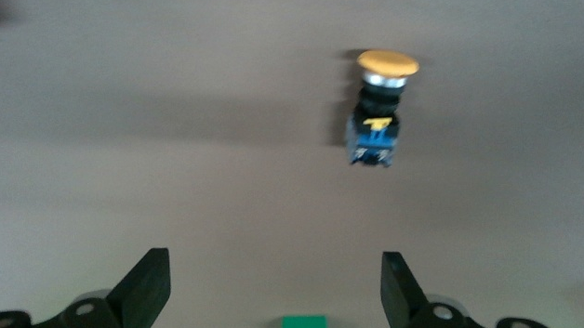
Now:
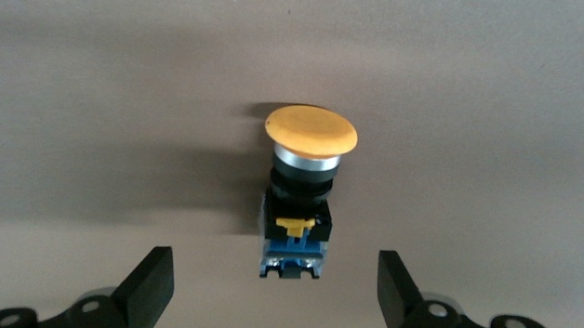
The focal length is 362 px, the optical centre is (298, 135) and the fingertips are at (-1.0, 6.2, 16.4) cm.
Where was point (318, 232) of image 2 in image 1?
[391, 130]
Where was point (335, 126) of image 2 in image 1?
[404, 60]
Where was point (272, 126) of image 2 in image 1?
[362, 59]
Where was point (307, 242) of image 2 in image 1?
[383, 137]
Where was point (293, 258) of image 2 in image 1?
[373, 151]
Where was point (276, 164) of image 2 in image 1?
[364, 85]
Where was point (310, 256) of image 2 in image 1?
[384, 149]
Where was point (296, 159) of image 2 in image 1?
[377, 79]
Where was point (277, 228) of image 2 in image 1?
[363, 127]
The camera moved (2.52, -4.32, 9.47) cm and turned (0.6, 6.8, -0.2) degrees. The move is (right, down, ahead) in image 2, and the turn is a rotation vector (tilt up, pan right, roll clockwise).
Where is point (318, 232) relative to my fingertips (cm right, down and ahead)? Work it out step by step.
In image 1: (391, 130)
Lens distortion: small
Corrected for the turn = (391, 130) rotated by (-0.6, -6.8, 0.2) degrees = (346, 134)
Shift in y = 134 − 232 = -98 px
Pixels from centre = 134 − 135 = -1 px
Depth = (focal length × move down − pixels from centre × move ahead) ÷ shift = (362 × (-4.32) − (-1) × 9.47) ÷ (-98) = (-1563.84 − (-9.47)) ÷ (-98) = -1554.37 ÷ (-98) = 15.9 cm
Right of the camera = (x − centre x) × depth ÷ focal length = (318 − 298) × 15.9 ÷ 362 = 0.9 cm
Down from the camera = (y − centre y) × depth ÷ focal length = (232 − 135) × 15.9 ÷ 362 = 4.3 cm
Offset = (right, down, depth) − fingertips = (0.9, 4.3, 15.9) − (-1.0, 6.2, 16.4) = (1.9, -1.9, -0.5) cm
Between the fingers? no
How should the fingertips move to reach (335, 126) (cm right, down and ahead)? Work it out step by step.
In image 1: (404, 60)
Lens distortion: small
Corrected for the turn = (404, 60) rotated by (-0.6, -6.8, 0.2) degrees = (359, 66)
Shift in y = 66 − 126 = -60 px
Pixels from centre = 66 − 135 = -69 px
Depth = (focal length × move down − pixels from centre × move ahead) ÷ shift = (362 × (-4.32) − (-69) × 9.47) ÷ (-60) = (-1563.84 − (-653.43)) ÷ (-60) = -910.41 ÷ (-60) = 15.2 cm
Right of the camera = (x − centre x) × depth ÷ focal length = (335 − 298) × 15.2 ÷ 362 = 1.6 cm
Down from the camera = (y − centre y) × depth ÷ focal length = (126 − 135) × 15.2 ÷ 362 = -0.4 cm
Offset = (right, down, depth) − fingertips = (1.6, -0.4, 15.2) − (-1.0, 6.2, 16.4) = (2.6, -6.6, -1.2) cm
Between the fingers? no
